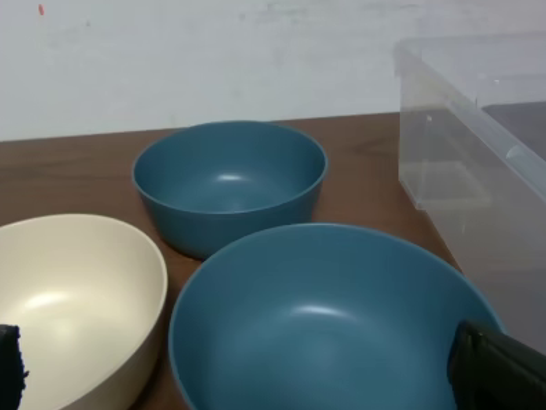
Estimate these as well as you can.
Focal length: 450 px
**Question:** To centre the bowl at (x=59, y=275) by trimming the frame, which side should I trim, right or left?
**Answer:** Right.

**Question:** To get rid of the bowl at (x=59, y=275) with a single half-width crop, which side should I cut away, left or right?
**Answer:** Left.

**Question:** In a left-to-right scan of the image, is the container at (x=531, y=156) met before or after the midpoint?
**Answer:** After.

